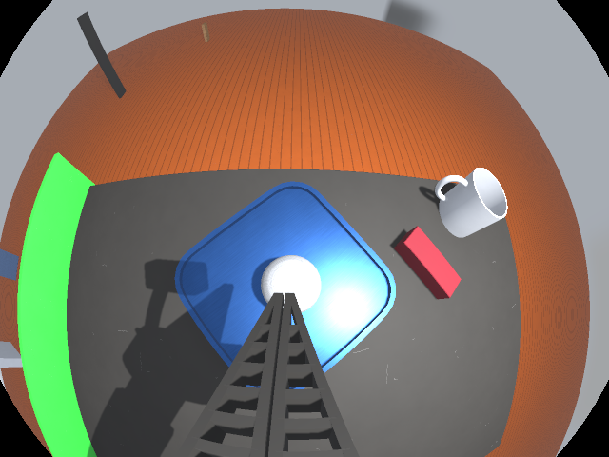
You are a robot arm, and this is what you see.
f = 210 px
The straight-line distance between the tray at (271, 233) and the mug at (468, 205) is 292 mm.
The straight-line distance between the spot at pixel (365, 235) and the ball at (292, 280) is 143 mm.
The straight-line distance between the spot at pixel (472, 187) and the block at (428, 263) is 131 mm.
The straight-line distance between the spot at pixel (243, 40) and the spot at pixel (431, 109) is 2110 mm.
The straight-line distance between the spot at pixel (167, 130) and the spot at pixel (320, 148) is 1033 mm.
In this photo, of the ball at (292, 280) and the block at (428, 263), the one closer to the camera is the ball.
